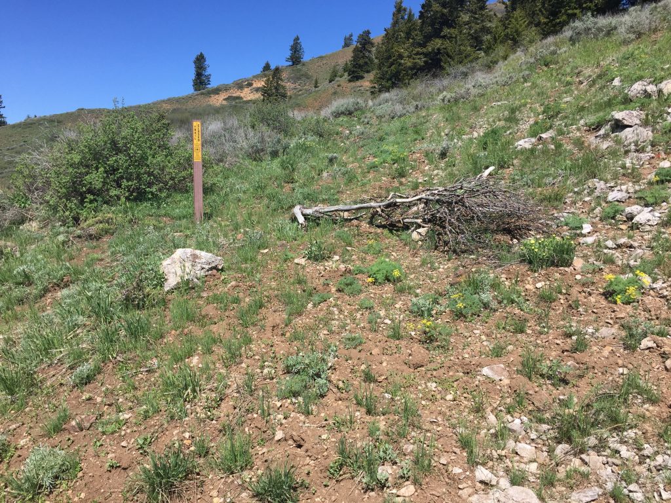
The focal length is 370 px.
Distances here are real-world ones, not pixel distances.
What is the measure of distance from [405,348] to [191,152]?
903 centimetres

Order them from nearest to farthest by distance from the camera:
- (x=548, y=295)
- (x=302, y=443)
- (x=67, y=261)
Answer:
(x=302, y=443), (x=548, y=295), (x=67, y=261)

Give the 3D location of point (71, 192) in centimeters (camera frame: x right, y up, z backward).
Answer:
(-612, 138, -858)

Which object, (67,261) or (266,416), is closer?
(266,416)

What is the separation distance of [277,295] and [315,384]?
1.69 metres

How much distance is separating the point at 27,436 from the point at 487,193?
6.52 meters

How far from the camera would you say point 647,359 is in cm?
325

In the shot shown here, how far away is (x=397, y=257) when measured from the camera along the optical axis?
18.9 feet

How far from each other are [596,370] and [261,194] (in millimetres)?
7527

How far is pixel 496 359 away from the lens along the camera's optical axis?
3639 millimetres

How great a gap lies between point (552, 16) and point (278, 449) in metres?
24.4

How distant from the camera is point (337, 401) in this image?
11.0 ft

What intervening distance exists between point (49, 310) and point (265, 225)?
3576mm

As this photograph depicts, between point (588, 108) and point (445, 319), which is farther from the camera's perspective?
point (588, 108)

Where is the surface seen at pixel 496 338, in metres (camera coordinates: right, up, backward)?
(1.70, -0.92, -3.89)

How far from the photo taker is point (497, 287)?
459 cm

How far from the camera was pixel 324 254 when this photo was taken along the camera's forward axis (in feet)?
19.0

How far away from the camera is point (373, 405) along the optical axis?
319 cm

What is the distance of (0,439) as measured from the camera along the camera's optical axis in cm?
302

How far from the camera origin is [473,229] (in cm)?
582

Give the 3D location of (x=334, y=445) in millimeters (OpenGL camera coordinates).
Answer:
(-8, -1537, -2932)

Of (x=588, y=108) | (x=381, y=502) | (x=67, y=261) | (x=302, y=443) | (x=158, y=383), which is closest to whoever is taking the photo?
(x=381, y=502)
